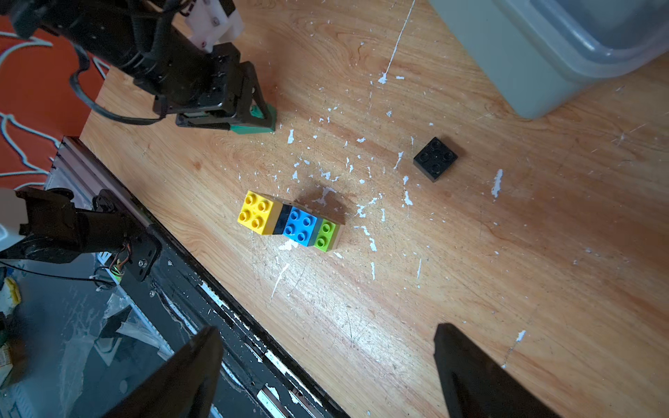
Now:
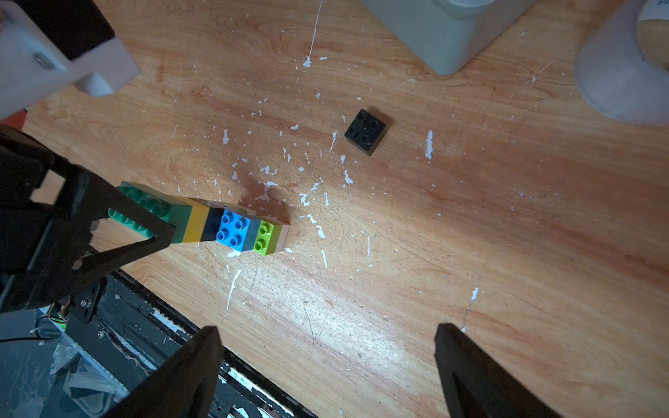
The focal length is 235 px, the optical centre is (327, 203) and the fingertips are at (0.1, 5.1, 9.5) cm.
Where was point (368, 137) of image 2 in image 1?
[438, 166]
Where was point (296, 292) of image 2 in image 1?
[341, 295]
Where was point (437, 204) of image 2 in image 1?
[496, 242]
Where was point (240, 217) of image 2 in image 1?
[308, 214]
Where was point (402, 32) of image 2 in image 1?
[490, 68]
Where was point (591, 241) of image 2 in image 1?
[656, 312]
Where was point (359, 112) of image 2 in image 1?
[432, 139]
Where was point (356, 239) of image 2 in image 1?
[407, 259]
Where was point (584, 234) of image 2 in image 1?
[648, 303]
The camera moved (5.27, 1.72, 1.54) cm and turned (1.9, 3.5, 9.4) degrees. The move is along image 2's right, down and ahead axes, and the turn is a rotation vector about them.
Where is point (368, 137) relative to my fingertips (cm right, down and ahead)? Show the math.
In image 1: (438, 166)
Lens distortion: small
Without the rotation = (438, 166) rotated by (-1.9, -3.5, -9.4) degrees = (414, 159)
Parallax in x = 414 - 368 = 46 px
Pixels from centre = 414 - 327 = 87 px
Depth = (focal length * move right - pixels from centre * move ahead) / parallax = (235 * 5.27 - 87 * 1.54) / 46 = (1238.45 - 133.98) / 46 = 1104.47 / 46 = 24.0 cm
Right of the camera ~ 4.2 cm
Down from the camera ~ -6.3 cm
Offset = (right, down, depth) - fingertips = (4.2, -6.3, 24.0) - (0.1, 5.1, 9.5) = (4.1, -11.4, 14.5) cm
Between the fingers? no
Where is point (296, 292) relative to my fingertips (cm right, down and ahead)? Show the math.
In image 1: (341, 295)
Lens distortion: small
Without the rotation = (341, 295) rotated by (-1.9, -3.5, -9.4) degrees = (342, 301)
Parallax in x = 342 - 296 = 46 px
Pixels from centre = 342 - 327 = 15 px
Depth = (focal length * move right - pixels from centre * move ahead) / parallax = (235 * 5.27 - 15 * 1.54) / 46 = (1238.45 - 23.1) / 46 = 1215.35 / 46 = 26.4 cm
Right of the camera ~ -3.5 cm
Down from the camera ~ 9.3 cm
Offset = (right, down, depth) - fingertips = (-3.5, 9.3, 26.4) - (0.1, 5.1, 9.5) = (-3.6, 4.2, 16.9) cm
Between the fingers? no
